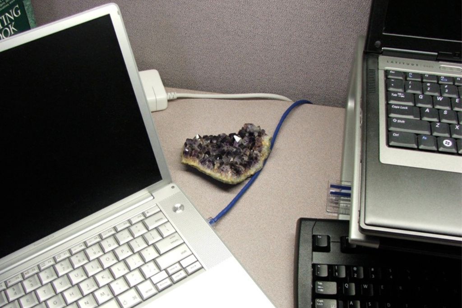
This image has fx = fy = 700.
[request] Which one's further back, the crystal rock base near column 228, row 154 or the shift key near column 408, row 126? Tell me briefly.
[reply] That's the crystal rock base.
[request] which is deeper the white power adapter brick near column 154, row 90 or the silver laptop key near column 173, row 256
Tell me briefly.
[reply] Probably the white power adapter brick.
[request] Give me a length estimate for the crystal rock base near column 228, row 154. In m, please. Tell me briefly.
[reply] I make the crystal rock base near column 228, row 154 about 0.114 m.
[request] From the image, estimate how long the silver laptop key near column 173, row 256 really is. In m, please. Tell me briefly.
[reply] 0.040 m, roughly.
[request] If you stretched a string from the shift key near column 408, row 126 straight to the blue ethernet cable near column 258, row 172, how long would it be, in m? Tell me briefly.
[reply] 0.216 m or so.
[request] What's the spatial distance between the silver laptop key near column 173, row 256 and the white power adapter brick near column 154, row 90, in m? Tell me briefly.
[reply] I'd say 0.288 m.
[request] Before I go further, how long is the shift key near column 408, row 126, in m? Tell me briefly.
[reply] Approximately 0.047 m.
